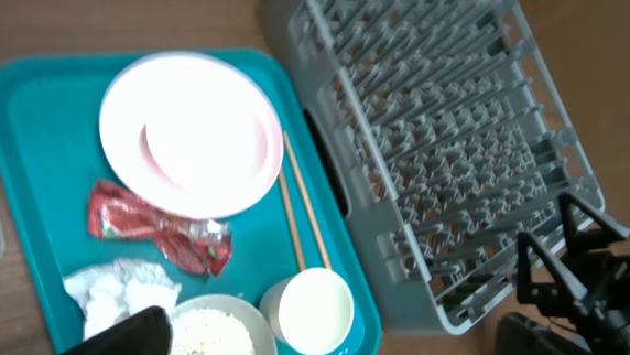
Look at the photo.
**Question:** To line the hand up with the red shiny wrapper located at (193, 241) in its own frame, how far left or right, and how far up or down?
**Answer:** 13.9 cm left and 12.0 cm down.

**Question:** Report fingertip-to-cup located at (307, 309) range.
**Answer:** ~23.8 cm.

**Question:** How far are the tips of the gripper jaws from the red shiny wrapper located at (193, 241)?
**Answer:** ~29.1 cm.

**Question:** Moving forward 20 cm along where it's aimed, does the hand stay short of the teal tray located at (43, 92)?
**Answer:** Yes.

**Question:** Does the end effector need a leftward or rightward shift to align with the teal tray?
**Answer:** Left.

